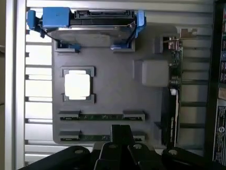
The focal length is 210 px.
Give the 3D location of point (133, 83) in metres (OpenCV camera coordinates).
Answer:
(0.036, -0.004, 0.356)

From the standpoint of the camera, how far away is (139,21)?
193 mm

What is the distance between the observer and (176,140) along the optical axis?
0.968ft

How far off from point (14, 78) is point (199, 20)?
0.345 meters

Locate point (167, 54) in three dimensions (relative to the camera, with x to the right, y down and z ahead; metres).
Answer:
(0.091, -0.051, 0.345)

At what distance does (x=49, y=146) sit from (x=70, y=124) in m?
0.058

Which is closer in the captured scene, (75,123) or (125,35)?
(125,35)

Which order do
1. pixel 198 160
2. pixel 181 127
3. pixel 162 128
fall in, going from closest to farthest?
1. pixel 198 160
2. pixel 162 128
3. pixel 181 127

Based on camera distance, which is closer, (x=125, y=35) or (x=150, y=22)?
(x=125, y=35)

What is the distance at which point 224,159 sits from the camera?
36.0cm

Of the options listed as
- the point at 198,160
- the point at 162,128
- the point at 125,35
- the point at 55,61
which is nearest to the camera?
the point at 198,160

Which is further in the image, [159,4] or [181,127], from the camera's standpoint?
[181,127]

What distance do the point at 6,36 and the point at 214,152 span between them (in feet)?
1.365

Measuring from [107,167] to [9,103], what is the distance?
331mm

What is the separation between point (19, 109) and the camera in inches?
14.36

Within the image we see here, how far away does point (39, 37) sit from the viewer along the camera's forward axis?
1.163ft

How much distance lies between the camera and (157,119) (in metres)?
0.363

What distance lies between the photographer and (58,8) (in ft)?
0.640

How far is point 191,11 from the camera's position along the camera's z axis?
0.354m

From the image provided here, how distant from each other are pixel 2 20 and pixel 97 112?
3.662 feet

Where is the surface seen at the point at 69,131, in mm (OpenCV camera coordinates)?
(-76, 81, 358)

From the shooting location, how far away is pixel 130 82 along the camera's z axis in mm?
356

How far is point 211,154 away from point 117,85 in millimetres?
201
